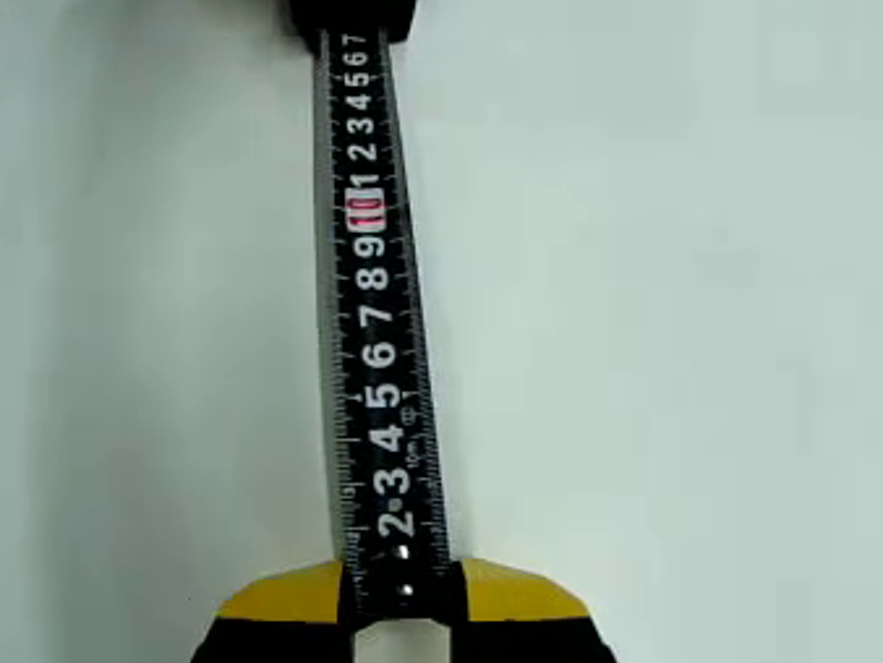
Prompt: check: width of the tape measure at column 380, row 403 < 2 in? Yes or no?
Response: yes

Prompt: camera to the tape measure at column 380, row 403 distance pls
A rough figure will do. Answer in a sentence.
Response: From the viewpoint of this photo, the tape measure at column 380, row 403 is 13 cm away.

